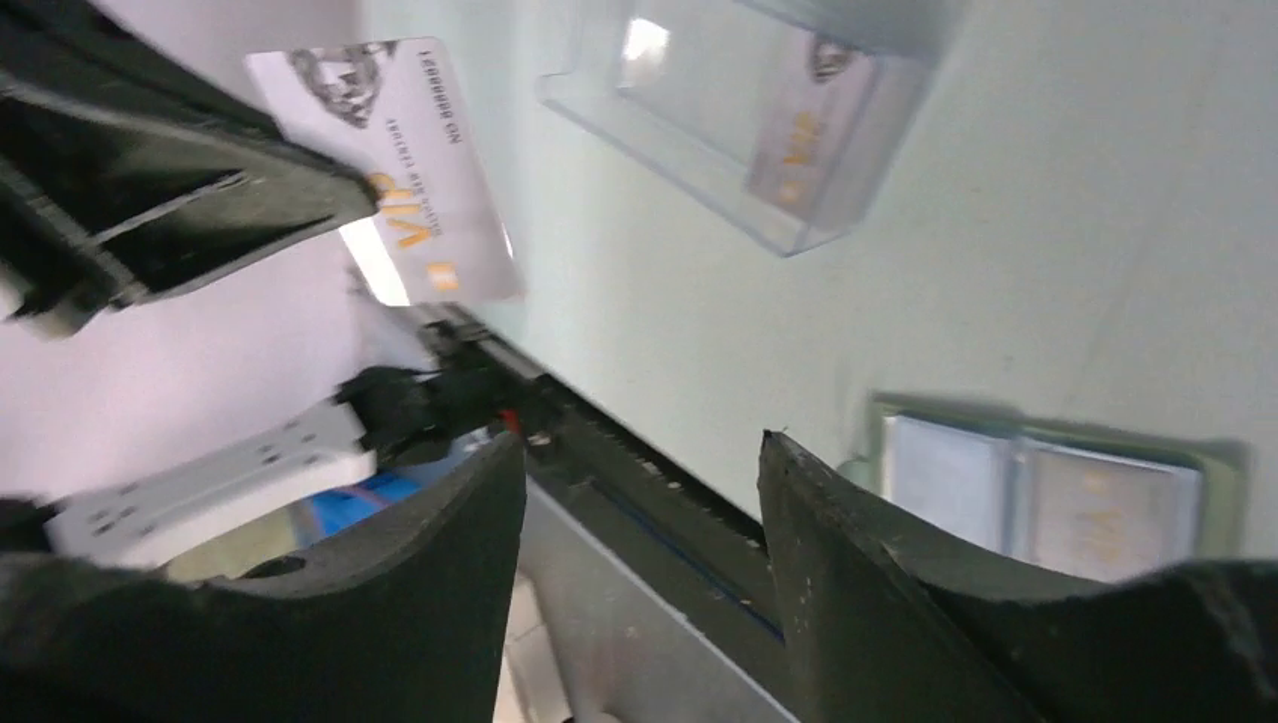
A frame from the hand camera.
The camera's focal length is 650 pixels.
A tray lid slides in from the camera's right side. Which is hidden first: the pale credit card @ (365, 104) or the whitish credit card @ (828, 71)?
the whitish credit card

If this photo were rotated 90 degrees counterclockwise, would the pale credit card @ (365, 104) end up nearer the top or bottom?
bottom

